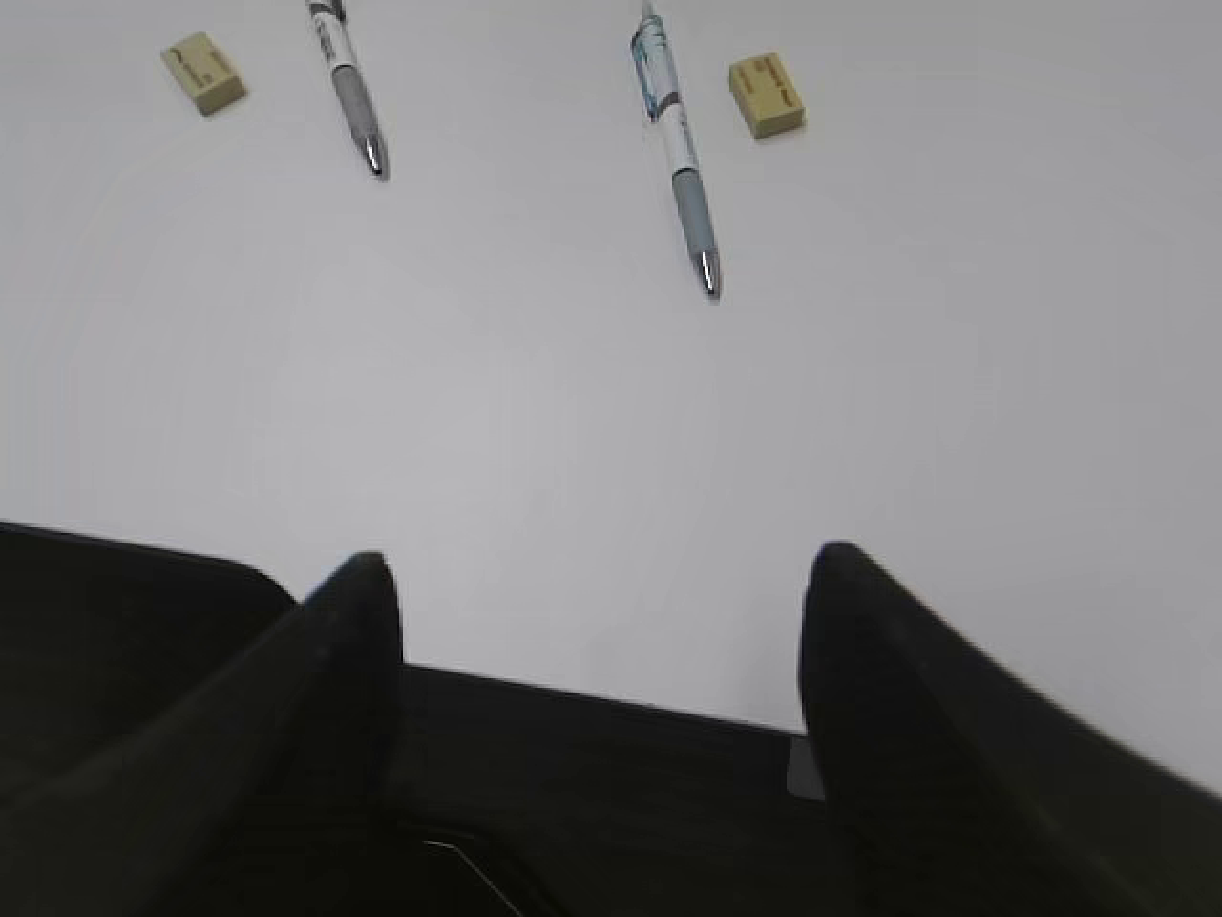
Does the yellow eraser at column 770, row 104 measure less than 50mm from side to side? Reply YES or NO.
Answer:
YES.
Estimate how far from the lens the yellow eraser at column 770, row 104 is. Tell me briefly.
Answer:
The yellow eraser at column 770, row 104 sits about 381mm away.
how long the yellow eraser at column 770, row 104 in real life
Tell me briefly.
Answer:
around 33mm
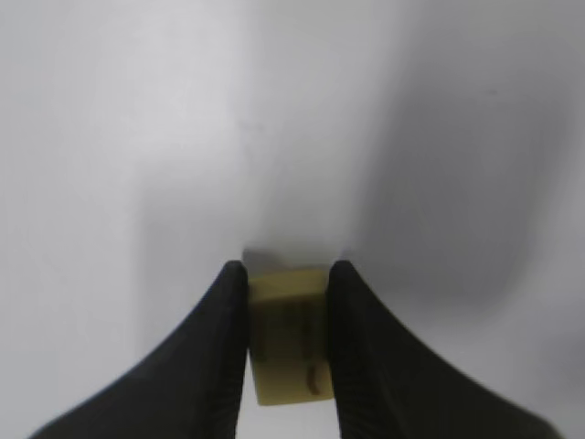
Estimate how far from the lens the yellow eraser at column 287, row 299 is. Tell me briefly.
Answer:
The yellow eraser at column 287, row 299 sits about 105mm away.
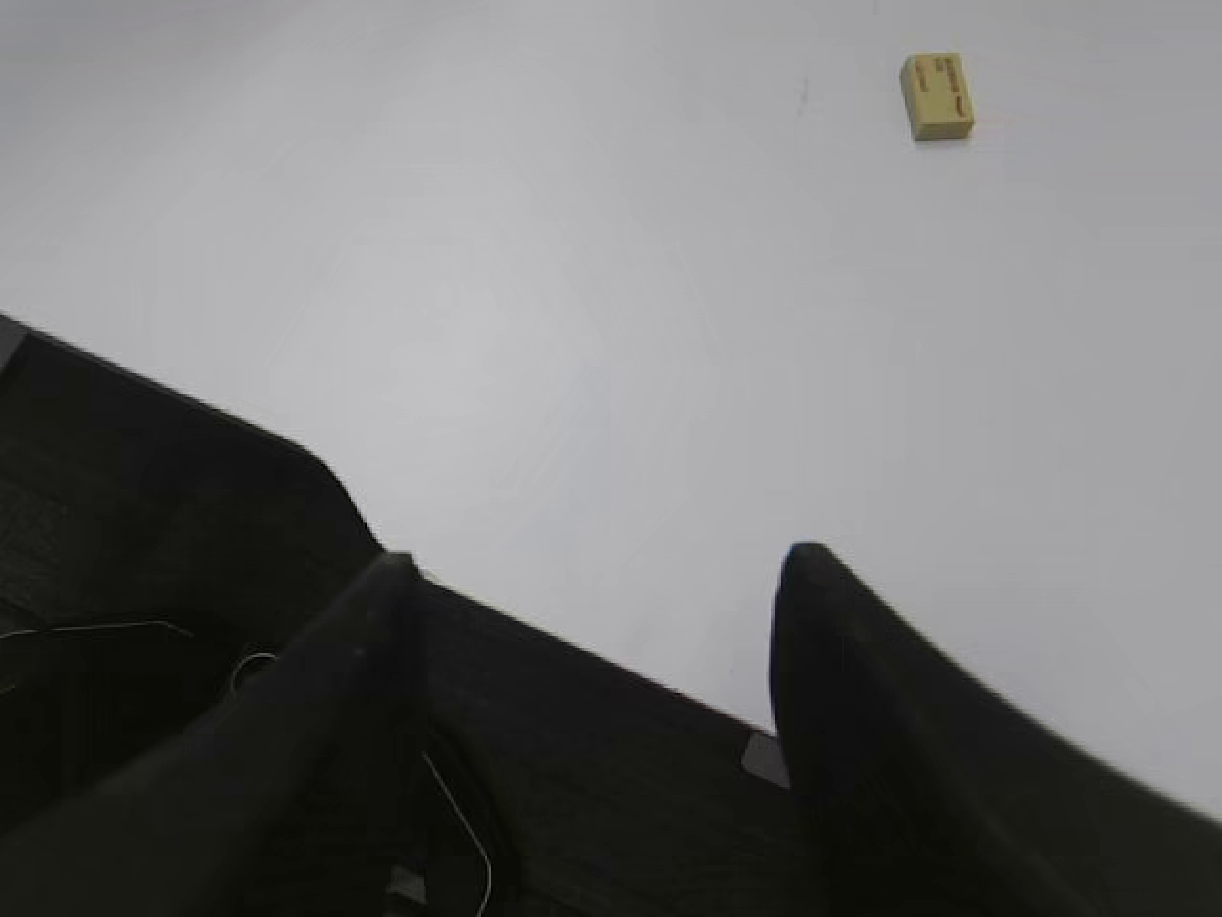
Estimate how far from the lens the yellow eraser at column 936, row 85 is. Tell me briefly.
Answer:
The yellow eraser at column 936, row 85 sits about 364mm away.
